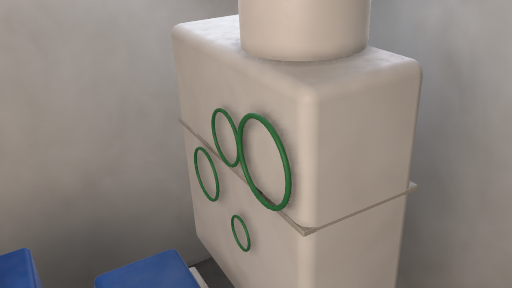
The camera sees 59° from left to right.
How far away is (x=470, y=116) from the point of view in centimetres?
202.2

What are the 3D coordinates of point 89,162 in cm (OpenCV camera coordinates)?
(-93.8, 10.4, 256.7)

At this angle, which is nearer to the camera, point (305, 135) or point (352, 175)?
point (305, 135)

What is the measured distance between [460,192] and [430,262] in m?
0.516

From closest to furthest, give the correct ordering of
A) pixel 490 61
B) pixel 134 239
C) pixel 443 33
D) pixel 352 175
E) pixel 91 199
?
1. pixel 352 175
2. pixel 490 61
3. pixel 443 33
4. pixel 91 199
5. pixel 134 239

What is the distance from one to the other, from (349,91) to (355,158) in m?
0.188

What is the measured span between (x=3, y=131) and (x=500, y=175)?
7.713ft

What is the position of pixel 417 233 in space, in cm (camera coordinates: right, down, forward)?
(89.3, 49.5, 251.8)

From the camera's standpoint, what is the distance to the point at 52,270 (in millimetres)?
2705

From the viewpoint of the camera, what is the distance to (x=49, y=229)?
259.9cm

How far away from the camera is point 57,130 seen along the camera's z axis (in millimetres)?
2412

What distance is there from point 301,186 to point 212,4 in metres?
1.737

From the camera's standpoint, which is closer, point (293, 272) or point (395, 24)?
point (293, 272)

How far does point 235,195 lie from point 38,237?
160.8 centimetres

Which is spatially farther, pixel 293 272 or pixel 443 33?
pixel 443 33

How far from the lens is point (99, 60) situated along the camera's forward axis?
2.384 meters

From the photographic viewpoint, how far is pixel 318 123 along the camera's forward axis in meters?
1.050

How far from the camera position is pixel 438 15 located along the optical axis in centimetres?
203.3

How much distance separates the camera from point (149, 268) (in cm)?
163.6

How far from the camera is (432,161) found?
2286mm

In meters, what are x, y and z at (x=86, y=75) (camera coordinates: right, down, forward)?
(-0.886, -0.358, 2.380)

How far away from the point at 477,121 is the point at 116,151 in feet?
6.190

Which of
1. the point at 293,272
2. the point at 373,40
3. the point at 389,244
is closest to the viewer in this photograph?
the point at 293,272
